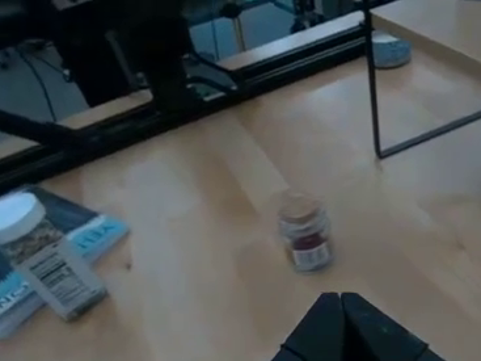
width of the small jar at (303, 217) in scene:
39mm.
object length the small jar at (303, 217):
63mm.
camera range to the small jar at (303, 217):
323mm.
